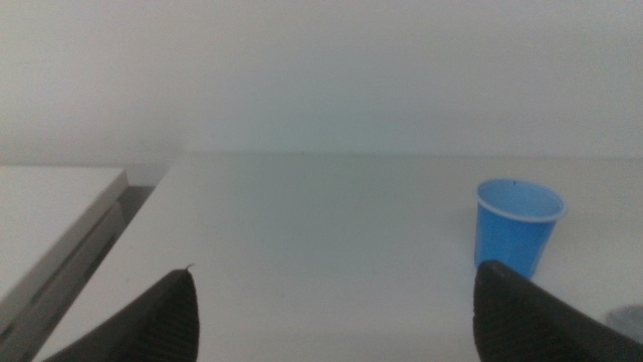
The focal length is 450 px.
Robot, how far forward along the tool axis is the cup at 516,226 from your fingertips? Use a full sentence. Depth-wise, along the approach, the cup at 516,226 lies in front of the fingers by 22 centimetres.
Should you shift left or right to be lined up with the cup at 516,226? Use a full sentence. Aligning the TCP with the cup at 516,226 requires a shift to the right.
